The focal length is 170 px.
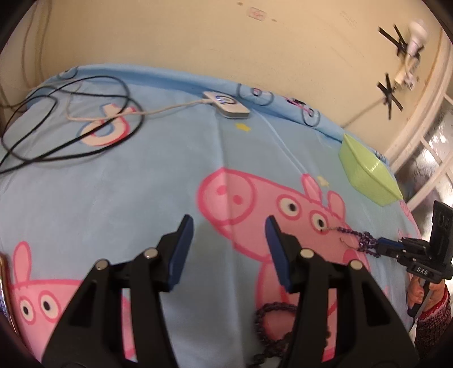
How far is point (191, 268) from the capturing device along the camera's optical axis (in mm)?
110

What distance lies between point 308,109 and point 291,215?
0.320 metres

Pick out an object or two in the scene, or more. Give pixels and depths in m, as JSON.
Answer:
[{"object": "plain cream wall", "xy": [184, 37], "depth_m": 0.253}, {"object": "light blue bedsheet", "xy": [170, 176], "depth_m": 0.161}]

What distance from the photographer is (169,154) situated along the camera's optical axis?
7.09 inches

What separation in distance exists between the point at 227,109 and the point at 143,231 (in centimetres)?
23.7

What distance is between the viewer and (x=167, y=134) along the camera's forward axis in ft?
0.661

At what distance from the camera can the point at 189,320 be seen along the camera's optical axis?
84mm

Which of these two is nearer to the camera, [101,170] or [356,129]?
[101,170]

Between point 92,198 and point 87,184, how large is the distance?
18 millimetres

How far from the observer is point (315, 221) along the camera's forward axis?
18.1cm

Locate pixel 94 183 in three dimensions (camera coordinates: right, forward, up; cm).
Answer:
(-12.1, 12.4, -0.3)

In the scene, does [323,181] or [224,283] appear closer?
[224,283]

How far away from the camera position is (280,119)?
14.35 inches

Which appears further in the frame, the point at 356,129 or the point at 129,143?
the point at 356,129

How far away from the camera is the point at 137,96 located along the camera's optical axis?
247 mm

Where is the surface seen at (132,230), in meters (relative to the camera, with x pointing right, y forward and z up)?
(-0.072, 0.113, -0.038)

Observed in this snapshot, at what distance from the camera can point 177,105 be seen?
0.843 ft

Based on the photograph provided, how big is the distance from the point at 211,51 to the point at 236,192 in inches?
11.80
